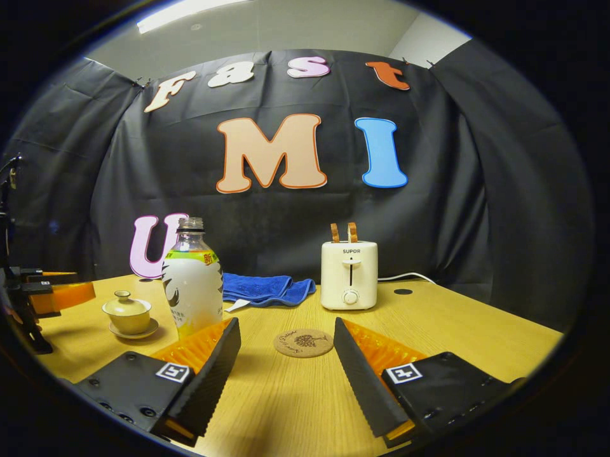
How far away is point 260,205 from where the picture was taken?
2.285 feet

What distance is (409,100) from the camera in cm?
75.2

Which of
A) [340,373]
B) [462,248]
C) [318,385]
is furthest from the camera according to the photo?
[462,248]

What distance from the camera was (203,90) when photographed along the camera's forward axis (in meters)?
0.69

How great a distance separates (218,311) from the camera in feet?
0.60

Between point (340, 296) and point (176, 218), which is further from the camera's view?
point (176, 218)

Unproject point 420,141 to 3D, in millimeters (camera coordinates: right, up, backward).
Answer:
(538, 453, -759)

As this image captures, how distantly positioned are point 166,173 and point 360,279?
34.82 inches

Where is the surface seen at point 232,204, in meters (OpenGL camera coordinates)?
(-0.260, 0.098, -0.700)

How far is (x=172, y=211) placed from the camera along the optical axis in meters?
0.74

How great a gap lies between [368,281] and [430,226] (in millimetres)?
522

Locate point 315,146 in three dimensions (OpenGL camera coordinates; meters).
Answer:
(0.042, 0.336, -0.692)

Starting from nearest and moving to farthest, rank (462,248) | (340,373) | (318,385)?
1. (318,385)
2. (340,373)
3. (462,248)

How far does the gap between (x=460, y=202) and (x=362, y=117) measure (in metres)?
0.59

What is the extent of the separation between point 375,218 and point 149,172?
102.4cm

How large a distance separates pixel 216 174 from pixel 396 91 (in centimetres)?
99.4

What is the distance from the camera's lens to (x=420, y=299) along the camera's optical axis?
1.499 feet

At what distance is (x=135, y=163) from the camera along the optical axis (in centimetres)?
72.1

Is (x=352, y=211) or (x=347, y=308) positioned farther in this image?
(x=352, y=211)

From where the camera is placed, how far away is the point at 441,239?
0.73m

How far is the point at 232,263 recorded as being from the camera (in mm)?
735

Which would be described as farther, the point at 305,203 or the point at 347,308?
the point at 305,203

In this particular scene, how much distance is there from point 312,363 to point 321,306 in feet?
0.79
